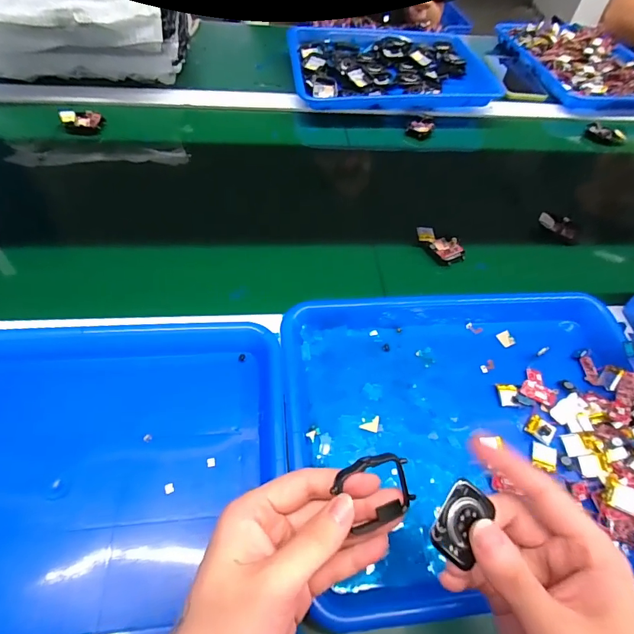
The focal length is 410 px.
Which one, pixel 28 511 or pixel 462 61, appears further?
pixel 462 61

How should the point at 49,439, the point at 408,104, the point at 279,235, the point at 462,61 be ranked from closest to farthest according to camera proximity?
the point at 49,439 < the point at 408,104 < the point at 462,61 < the point at 279,235

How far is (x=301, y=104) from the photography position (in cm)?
63.0

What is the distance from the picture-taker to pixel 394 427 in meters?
0.347

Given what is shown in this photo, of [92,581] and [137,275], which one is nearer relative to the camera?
[92,581]

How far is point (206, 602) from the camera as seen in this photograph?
0.625 ft

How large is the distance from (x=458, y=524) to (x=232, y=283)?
125.3cm

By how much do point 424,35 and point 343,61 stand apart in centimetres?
21.1

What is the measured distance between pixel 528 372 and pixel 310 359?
0.208 metres

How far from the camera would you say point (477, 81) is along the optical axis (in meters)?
0.703

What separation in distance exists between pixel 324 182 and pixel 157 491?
1.017 metres

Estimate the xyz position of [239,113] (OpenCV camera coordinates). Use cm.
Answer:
(-13.3, -34.8, 70.2)

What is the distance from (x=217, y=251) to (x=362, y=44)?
2.545 ft

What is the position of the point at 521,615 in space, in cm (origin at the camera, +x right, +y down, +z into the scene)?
(9.6, 14.0, 19.2)

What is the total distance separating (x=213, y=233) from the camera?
4.231 feet

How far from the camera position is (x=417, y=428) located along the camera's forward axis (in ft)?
1.142

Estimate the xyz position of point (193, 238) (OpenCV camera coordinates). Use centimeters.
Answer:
(-38.3, -24.3, 127.1)

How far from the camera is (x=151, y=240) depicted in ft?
3.972

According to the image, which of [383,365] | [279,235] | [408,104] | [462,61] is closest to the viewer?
[383,365]

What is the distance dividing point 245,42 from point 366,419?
753 mm

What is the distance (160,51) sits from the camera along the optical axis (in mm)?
589

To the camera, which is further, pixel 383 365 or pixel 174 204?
pixel 174 204

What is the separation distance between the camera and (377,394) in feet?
1.181
